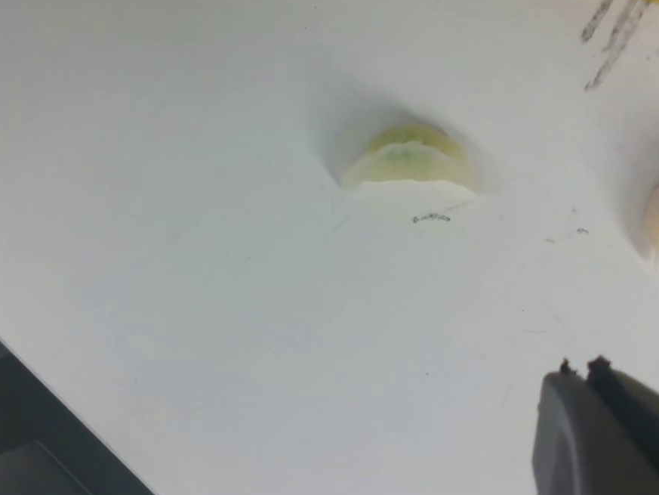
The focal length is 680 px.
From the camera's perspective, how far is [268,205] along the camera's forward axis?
321 millimetres

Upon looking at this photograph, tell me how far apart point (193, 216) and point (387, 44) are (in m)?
0.121

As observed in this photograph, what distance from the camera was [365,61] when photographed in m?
0.319

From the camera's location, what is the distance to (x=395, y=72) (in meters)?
0.316

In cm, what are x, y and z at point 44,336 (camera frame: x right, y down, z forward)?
(-14.1, 4.4, 33.5)

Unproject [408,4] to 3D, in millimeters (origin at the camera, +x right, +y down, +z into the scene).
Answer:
(36, -112, 318)

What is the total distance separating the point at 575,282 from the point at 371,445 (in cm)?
11.4

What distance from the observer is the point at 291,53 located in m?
0.326

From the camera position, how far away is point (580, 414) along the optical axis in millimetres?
95

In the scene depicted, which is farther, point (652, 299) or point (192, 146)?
point (192, 146)

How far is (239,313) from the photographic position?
319 millimetres

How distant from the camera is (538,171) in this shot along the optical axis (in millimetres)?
302

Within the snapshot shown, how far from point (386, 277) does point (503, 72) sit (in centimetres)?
10.5

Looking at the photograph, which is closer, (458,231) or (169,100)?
(458,231)

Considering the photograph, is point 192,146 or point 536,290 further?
point 192,146

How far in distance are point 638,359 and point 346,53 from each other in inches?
7.29

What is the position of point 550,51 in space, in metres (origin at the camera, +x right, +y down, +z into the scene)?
(0.097, -0.086, 0.306)

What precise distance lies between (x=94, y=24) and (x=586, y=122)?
0.240 meters

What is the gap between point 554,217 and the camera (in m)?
0.299

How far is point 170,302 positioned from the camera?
1.066ft

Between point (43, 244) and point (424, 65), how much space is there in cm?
20.4
